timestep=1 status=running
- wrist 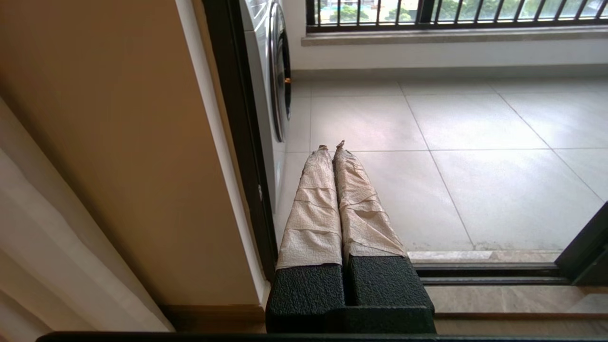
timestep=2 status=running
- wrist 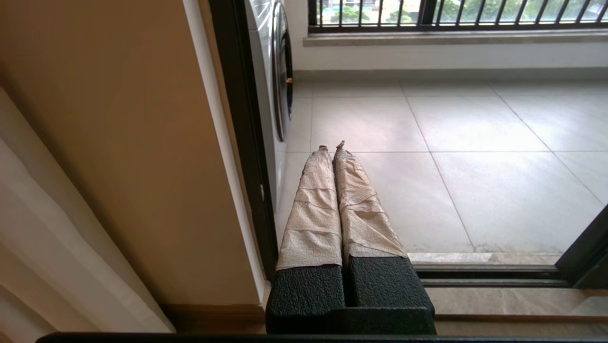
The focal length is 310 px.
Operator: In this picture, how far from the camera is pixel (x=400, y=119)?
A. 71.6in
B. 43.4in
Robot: A
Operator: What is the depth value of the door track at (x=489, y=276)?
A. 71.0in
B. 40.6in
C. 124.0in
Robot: B
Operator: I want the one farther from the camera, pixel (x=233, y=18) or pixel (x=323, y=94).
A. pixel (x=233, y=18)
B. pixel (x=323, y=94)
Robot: B
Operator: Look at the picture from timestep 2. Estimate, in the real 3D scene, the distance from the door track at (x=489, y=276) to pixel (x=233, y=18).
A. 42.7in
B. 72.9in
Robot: A
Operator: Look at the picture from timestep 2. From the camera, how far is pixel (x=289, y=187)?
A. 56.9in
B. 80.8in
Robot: A
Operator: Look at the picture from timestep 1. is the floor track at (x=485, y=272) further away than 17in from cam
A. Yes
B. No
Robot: A
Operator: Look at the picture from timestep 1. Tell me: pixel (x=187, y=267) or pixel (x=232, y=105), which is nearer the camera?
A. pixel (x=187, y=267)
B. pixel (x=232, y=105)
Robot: B
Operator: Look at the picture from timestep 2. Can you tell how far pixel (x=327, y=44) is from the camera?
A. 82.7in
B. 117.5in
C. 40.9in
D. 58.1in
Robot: A
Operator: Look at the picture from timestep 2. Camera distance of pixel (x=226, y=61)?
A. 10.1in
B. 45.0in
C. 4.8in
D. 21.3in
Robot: D
